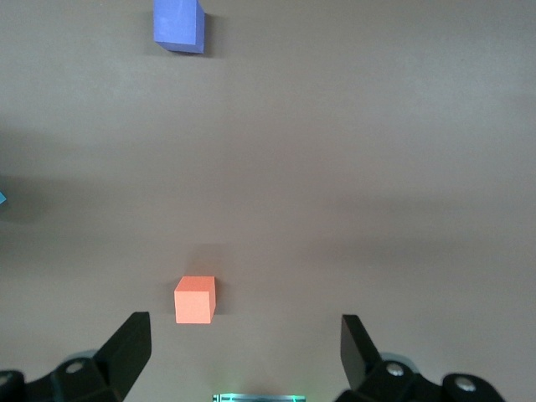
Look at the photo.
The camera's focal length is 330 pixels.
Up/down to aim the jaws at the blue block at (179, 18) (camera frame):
Up
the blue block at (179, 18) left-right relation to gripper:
Left
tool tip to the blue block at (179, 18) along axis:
325 millimeters
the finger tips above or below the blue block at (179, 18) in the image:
Below
